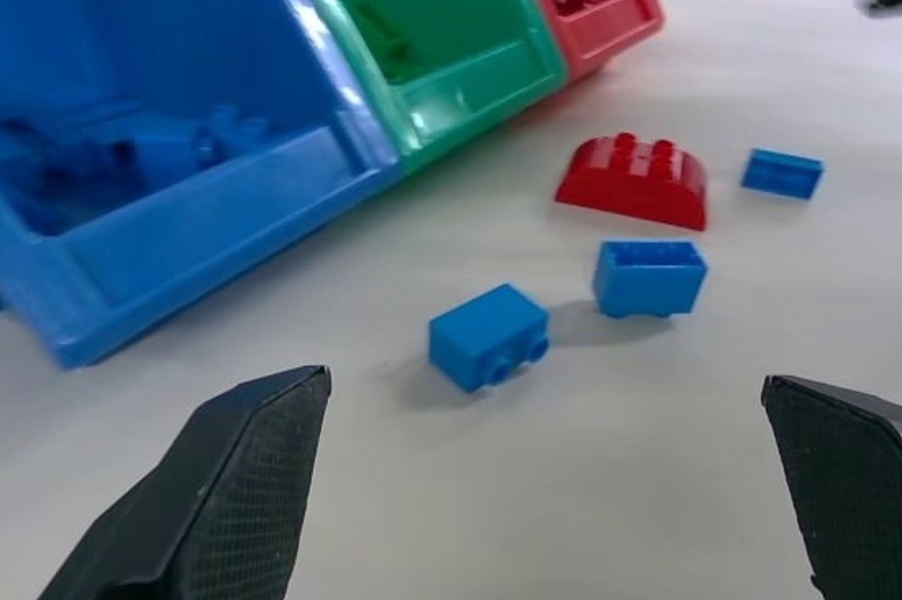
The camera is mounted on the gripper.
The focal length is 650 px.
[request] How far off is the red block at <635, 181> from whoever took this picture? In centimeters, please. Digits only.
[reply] 25.1
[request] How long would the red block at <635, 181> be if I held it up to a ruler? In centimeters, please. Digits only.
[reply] 5.5
